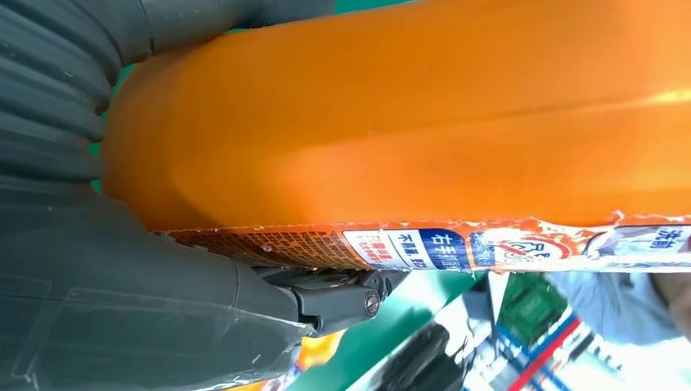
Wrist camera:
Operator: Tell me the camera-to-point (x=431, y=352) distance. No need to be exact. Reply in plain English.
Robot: Maybe 729 millimetres.
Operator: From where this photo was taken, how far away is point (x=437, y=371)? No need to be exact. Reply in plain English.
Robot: Somewhere near 823 millimetres.
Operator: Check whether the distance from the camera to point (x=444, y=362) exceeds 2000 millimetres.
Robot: No.
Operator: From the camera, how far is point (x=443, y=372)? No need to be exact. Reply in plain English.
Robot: About 828 millimetres from the camera.
